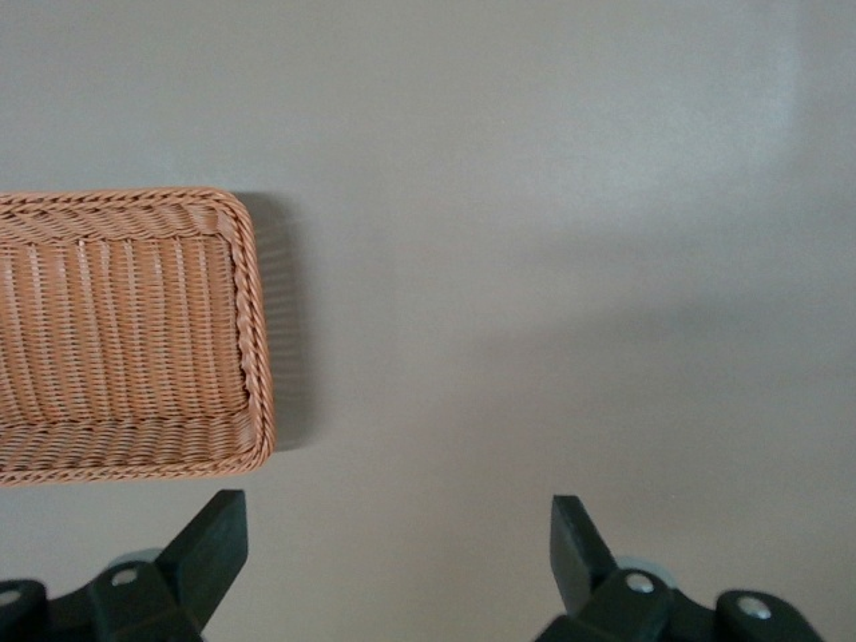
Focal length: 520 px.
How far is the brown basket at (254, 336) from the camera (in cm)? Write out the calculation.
Physical span ≈ 24.4 cm
Edge pixels: (127, 191), (138, 477)
Span in pixels = √((138 - 127)² + (477 - 191)²) = 286 px
Distance from the camera = focal length · physical span / span in pixels = 520 · 24.4 / 286 = 44.4 cm
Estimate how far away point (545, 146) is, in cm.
48.4
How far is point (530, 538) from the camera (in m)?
0.547
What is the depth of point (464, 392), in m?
0.518
